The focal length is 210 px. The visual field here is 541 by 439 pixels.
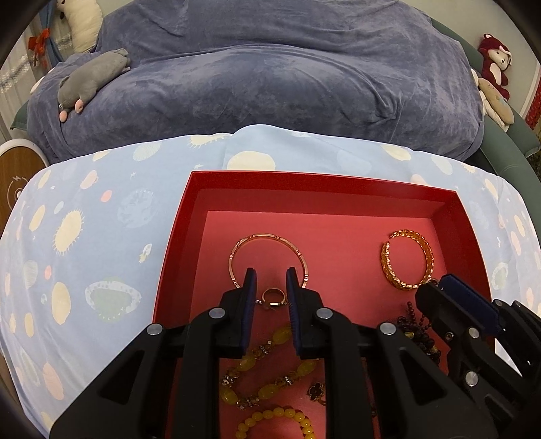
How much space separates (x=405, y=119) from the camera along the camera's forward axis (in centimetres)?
56.5

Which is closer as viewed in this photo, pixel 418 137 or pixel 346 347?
pixel 346 347

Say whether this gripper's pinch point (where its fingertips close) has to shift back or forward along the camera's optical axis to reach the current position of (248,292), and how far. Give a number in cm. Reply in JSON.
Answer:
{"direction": "back", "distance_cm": 3.6}

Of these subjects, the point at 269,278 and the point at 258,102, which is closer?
the point at 269,278

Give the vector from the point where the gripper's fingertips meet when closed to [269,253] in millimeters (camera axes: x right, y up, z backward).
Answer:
(-1, 8, -29)

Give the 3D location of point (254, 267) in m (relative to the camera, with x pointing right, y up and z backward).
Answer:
(-0.012, -0.037, -0.154)

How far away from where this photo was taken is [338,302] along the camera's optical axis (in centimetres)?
14.0

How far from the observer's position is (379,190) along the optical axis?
151 millimetres

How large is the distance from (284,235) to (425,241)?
137 millimetres

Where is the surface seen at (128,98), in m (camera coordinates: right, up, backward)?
(-0.493, 0.420, -0.504)

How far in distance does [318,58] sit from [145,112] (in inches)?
24.46

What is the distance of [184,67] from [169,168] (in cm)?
66.2

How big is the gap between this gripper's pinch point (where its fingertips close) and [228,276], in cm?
3.8

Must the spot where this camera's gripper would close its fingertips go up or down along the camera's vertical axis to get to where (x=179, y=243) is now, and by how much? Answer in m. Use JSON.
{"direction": "up", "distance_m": 0.019}

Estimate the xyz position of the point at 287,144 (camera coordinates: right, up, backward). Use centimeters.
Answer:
(1.9, 8.6, -22.8)

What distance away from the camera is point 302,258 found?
15.7cm

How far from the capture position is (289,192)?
0.157 metres

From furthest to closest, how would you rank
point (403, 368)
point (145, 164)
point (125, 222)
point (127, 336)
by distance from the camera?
1. point (145, 164)
2. point (125, 222)
3. point (127, 336)
4. point (403, 368)

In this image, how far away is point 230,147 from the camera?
22.6 centimetres

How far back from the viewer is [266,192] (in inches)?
6.22

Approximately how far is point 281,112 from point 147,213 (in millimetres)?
540

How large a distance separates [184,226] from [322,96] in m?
0.603

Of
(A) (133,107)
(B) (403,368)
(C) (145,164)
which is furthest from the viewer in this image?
(A) (133,107)

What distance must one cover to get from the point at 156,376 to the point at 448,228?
0.242 metres

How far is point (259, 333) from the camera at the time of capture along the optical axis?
128 mm

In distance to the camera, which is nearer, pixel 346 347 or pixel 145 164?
pixel 346 347

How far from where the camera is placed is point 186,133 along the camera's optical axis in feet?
2.006
